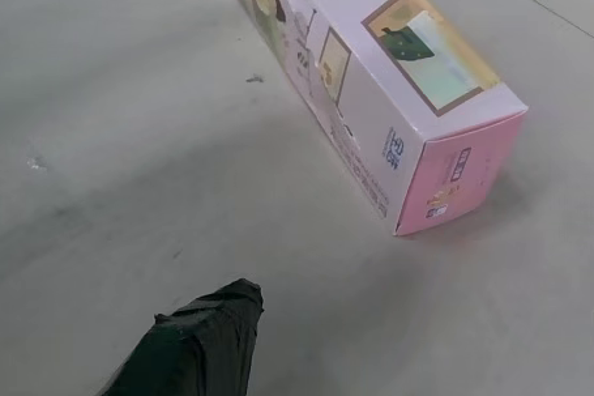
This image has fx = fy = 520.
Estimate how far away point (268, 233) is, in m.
0.197
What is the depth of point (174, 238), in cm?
19.1
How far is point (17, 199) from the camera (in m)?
0.192
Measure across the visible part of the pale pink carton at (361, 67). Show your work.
Physical span ≈ 6.8 cm
Endpoints: (309, 103), (440, 15)
Span in pixels = √((440 - 309)² + (103 - 15)²) = 158 px
